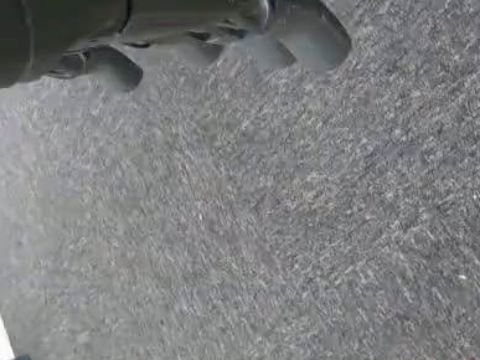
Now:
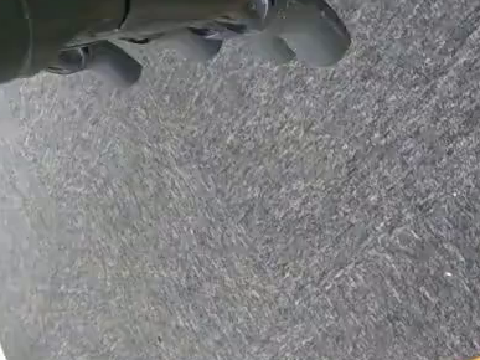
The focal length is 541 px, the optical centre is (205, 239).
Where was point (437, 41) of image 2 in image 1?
[467, 38]
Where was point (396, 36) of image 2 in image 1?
[425, 30]
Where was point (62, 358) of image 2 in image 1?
[63, 334]
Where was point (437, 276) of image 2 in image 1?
[450, 278]
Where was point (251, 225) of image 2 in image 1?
[262, 214]
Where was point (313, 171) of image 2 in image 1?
[328, 164]
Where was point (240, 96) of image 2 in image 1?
[257, 82]
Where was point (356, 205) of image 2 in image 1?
[371, 201]
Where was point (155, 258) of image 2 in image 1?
[162, 242]
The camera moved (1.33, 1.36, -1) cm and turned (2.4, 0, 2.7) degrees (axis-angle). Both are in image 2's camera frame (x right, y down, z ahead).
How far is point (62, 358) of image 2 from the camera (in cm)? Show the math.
In image 1: (63, 334)
Lens distortion: small
Without the rotation = (63, 334) rotated by (-2.4, 0, -2.7) degrees = (67, 364)
Shift in y = 364 - 358 = 6 px, too small to triangulate
Depth: about 121.3 cm
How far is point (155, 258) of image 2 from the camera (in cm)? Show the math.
In image 1: (162, 242)
Lens distortion: small
Without the rotation = (162, 242) rotated by (-2.4, 0, -2.7) degrees = (163, 267)
Shift in y = 267 - 258 = 9 px, too small to triangulate
Depth: about 91.8 cm
